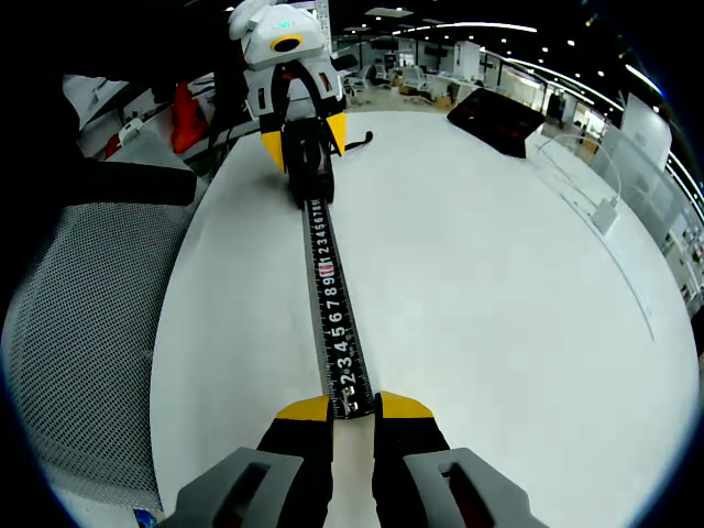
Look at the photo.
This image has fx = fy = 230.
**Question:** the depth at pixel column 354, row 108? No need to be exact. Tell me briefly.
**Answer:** The depth is 263 cm.

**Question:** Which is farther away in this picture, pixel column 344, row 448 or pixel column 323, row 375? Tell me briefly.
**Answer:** That would be pixel column 323, row 375.

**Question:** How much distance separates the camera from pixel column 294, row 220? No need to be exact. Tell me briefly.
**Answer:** The camera is 23 cm from pixel column 294, row 220.

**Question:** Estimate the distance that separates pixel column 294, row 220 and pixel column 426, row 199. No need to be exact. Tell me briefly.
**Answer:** I get 14 cm.

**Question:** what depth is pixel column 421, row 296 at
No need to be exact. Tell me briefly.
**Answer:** Maybe 17 cm.

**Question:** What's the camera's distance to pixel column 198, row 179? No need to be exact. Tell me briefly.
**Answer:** The depth is 31 cm.

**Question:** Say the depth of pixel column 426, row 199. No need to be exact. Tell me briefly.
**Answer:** It's 24 cm away.

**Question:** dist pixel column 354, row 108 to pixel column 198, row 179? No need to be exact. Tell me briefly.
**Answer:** Roughly 322 cm.

